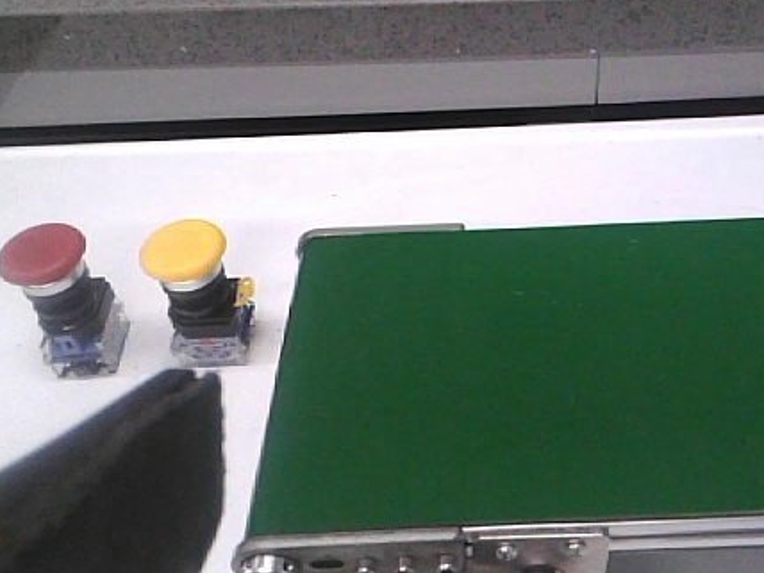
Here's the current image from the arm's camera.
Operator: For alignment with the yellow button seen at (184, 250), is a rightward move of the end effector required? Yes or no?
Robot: No
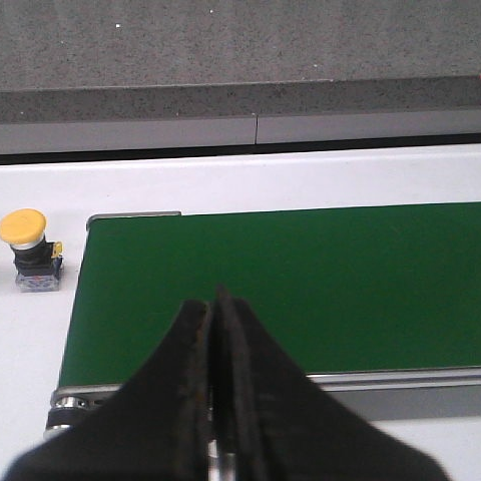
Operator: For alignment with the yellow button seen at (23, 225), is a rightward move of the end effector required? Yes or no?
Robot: No
